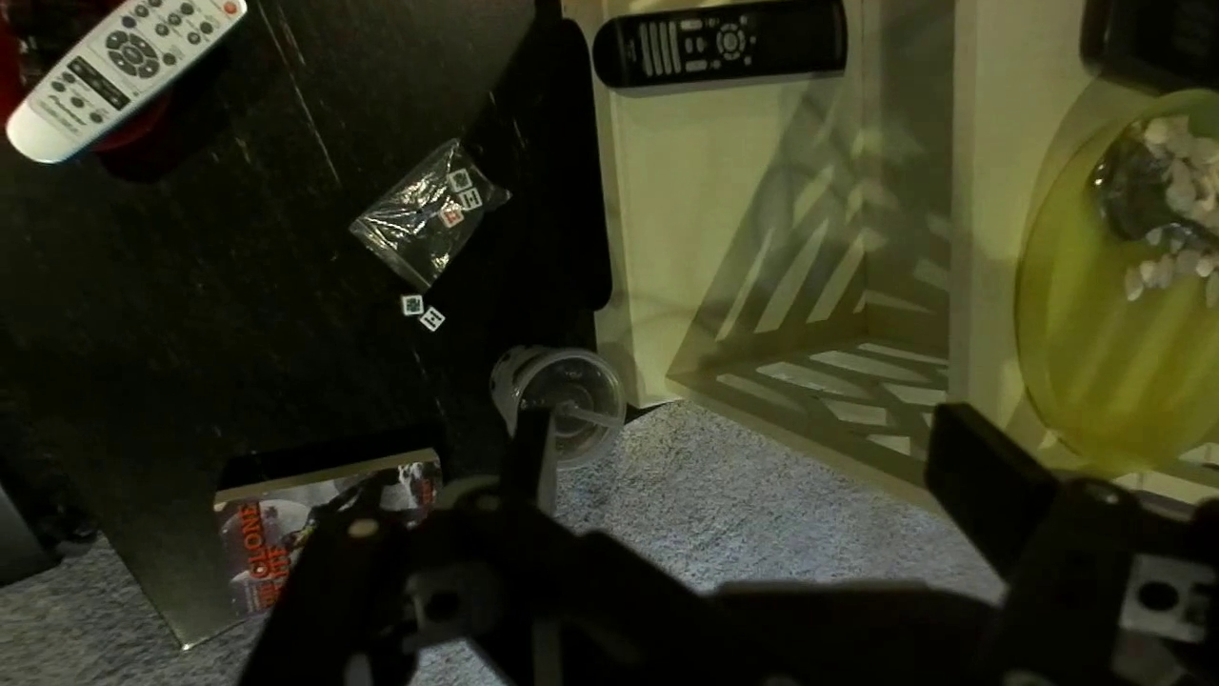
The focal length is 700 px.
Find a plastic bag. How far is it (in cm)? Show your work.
Pixel: (416, 227)
Edges: (385, 261), (477, 169)
Span in the image = sqrt((477 - 385)^2 + (261 - 169)^2) = 130 px
Actual span ≈ 11.3 cm
Distance from the camera = focal length * actual span / span in the image = 700 * 11.3 / 130 = 60.8 cm
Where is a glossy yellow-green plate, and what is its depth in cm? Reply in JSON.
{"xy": [1119, 358], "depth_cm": 36.4}
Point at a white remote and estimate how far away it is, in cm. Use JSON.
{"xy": [146, 44], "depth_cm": 43.4}
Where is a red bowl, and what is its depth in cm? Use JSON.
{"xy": [146, 117], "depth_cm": 47.4}
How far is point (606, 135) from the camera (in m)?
0.58
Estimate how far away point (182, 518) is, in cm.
56.5
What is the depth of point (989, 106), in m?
0.30
